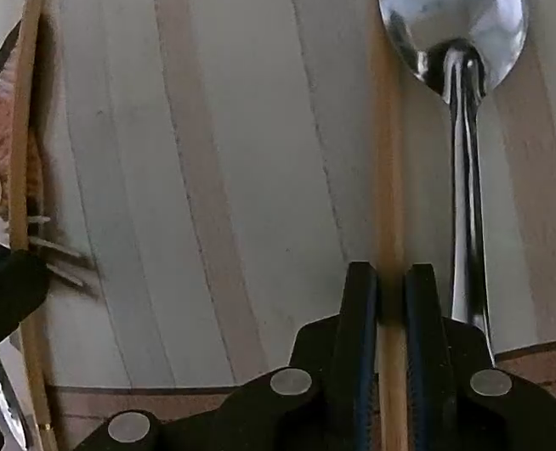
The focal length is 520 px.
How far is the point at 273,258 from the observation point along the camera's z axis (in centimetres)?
13.8

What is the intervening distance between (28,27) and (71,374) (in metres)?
0.115

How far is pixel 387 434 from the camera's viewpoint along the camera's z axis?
12.4 cm

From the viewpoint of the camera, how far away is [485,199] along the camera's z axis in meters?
0.118

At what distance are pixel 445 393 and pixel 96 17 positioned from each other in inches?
5.48

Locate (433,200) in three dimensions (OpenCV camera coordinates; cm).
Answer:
(3.7, -0.6, 12.1)

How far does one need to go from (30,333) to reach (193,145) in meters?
0.095

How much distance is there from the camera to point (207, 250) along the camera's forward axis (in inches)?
5.65

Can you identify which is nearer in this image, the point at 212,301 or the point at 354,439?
the point at 354,439

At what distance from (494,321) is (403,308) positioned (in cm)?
2.6

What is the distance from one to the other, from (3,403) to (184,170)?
0.130 metres

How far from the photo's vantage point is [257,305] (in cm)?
14.2

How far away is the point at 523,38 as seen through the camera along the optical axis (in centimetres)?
10.3

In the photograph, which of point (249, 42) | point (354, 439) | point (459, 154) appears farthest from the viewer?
point (249, 42)

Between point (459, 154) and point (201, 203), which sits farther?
point (201, 203)

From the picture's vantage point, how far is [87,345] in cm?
16.4

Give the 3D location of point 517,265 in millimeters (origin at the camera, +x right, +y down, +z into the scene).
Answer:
(58, 11, 119)

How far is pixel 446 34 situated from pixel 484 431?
0.083 metres

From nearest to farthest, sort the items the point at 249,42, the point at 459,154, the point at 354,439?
the point at 354,439
the point at 459,154
the point at 249,42

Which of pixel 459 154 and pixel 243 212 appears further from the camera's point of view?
pixel 243 212

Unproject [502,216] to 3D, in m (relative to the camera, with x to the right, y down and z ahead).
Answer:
(0.053, -0.001, 0.118)

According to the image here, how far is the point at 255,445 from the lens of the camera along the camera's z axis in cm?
7.0

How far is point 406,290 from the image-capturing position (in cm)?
10.9
